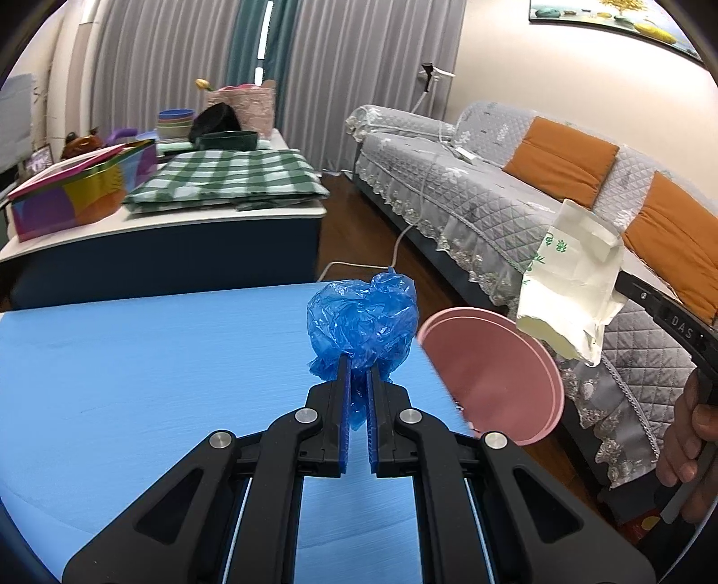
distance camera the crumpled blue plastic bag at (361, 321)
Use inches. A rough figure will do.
The crumpled blue plastic bag at (361, 321) sits about 5 inches away.
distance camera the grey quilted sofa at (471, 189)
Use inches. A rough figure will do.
The grey quilted sofa at (471, 189) sits about 29 inches away.
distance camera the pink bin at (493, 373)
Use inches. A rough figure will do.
The pink bin at (493, 373) sits about 18 inches away.
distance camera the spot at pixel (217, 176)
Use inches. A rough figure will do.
The spot at pixel (217, 176) sits about 14 inches away.
